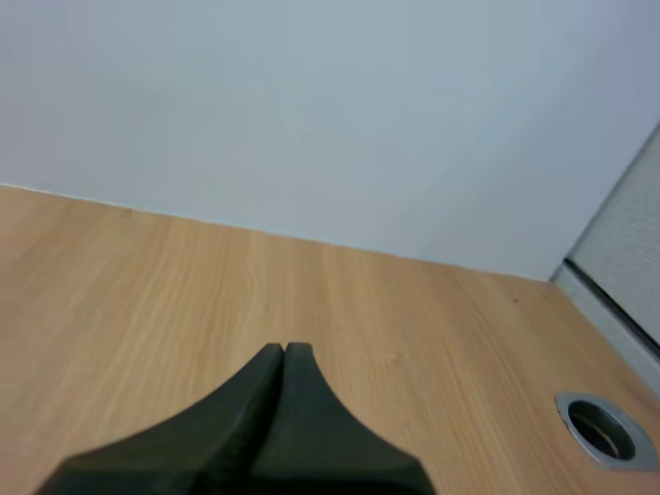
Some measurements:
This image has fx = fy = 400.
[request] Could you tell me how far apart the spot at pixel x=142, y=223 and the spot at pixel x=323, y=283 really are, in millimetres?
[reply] About 193 millimetres
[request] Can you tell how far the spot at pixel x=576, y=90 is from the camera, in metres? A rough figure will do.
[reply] About 0.39 metres
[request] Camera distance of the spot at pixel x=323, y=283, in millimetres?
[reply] About 409 millimetres
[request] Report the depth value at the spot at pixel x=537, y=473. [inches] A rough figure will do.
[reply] About 12 inches
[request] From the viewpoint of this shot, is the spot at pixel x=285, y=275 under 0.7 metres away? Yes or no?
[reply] Yes
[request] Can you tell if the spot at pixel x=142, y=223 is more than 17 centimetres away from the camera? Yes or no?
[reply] Yes
